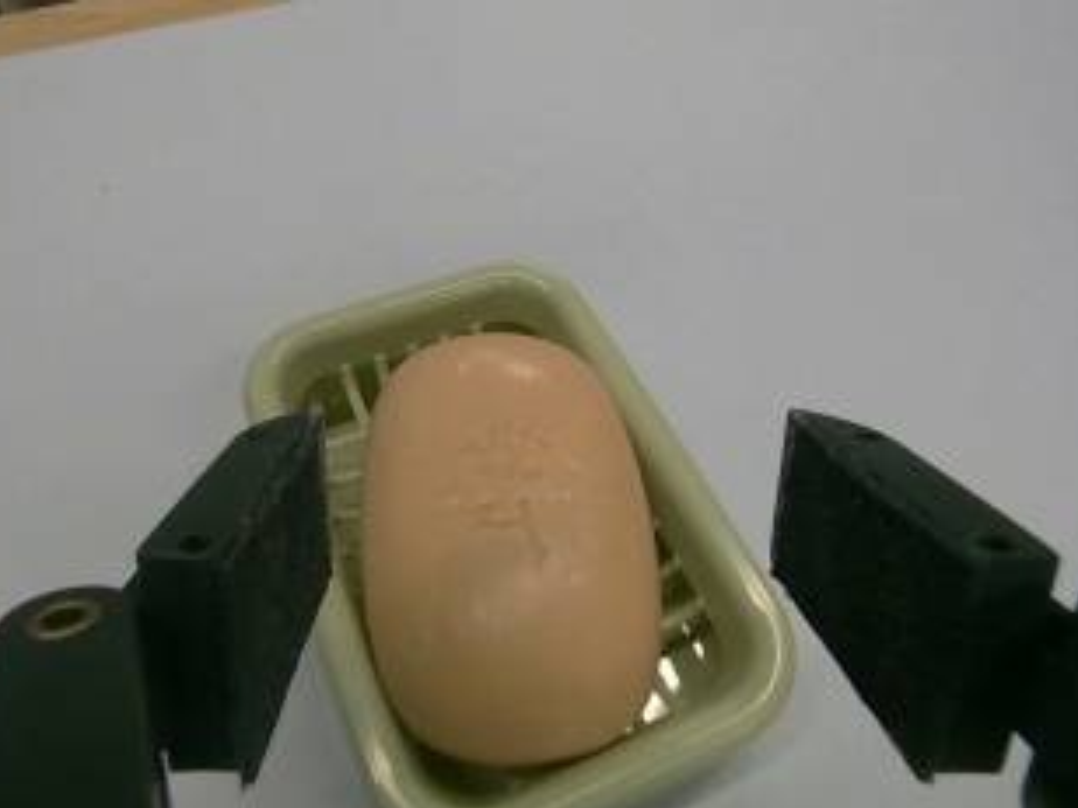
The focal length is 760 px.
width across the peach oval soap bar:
2.1in.
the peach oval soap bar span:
3.2in.
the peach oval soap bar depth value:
5.1in.
